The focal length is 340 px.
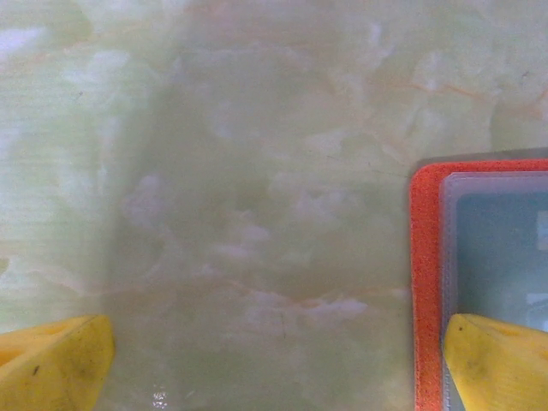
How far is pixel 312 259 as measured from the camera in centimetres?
9.8

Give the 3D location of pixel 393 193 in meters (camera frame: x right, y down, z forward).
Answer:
(0.035, -0.003, 0.099)

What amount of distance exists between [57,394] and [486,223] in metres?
0.117

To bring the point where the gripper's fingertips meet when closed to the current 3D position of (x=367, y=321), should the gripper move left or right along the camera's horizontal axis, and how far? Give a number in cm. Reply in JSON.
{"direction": "right", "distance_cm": 2.6}

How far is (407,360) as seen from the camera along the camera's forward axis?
9.8 centimetres

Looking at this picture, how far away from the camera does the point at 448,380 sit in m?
0.098

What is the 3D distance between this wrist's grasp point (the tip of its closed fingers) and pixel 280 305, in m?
0.002

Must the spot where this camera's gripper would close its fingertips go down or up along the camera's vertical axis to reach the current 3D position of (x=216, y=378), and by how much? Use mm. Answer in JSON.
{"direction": "down", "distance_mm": 20}

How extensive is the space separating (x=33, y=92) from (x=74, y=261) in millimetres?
50

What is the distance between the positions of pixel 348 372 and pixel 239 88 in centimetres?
8.9

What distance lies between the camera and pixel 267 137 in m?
0.098

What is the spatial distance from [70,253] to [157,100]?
0.051 meters

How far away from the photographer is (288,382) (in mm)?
97

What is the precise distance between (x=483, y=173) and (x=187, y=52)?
3.69 inches

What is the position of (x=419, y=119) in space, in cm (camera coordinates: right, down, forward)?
(4.4, -2.6, 10.0)

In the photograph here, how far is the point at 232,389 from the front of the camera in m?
0.096

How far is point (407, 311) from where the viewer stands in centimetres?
9.9

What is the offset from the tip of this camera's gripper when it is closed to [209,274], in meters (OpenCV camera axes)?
(-0.020, -0.010, 0.001)

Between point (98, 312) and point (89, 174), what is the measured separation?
0.040m

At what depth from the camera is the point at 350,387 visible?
0.097 meters

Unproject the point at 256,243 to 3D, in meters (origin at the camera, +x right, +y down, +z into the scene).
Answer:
(-0.005, 0.011, 0.097)

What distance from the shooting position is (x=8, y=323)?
94mm
